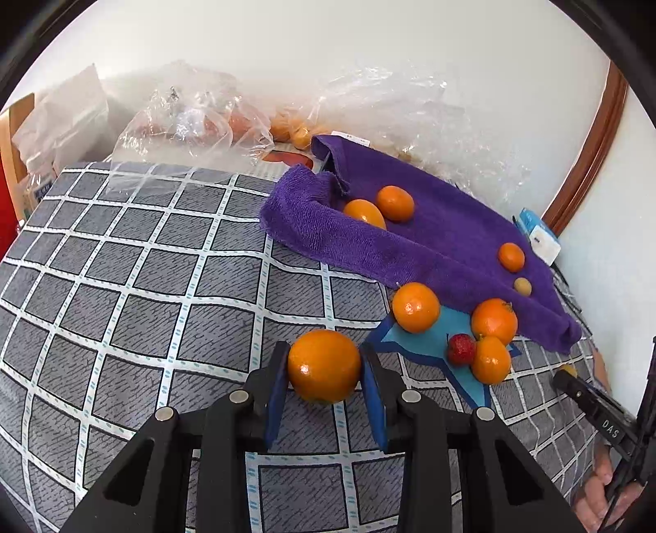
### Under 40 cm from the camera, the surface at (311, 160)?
yep

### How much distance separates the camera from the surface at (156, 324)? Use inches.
Roughly 4.4 in.

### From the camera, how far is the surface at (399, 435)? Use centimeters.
Approximately 6.5 cm.

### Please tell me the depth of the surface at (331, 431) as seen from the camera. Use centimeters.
Somewhere near 10.4 cm.

